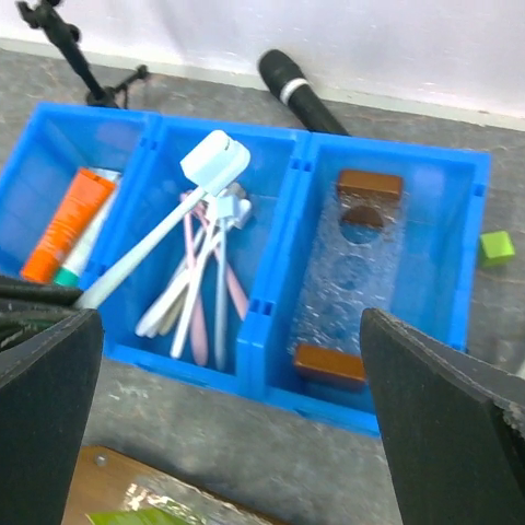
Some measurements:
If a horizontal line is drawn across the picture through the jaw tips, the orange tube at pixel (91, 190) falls above it.
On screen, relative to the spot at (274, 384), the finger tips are higher.
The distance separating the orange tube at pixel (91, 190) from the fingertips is 44.7 cm.
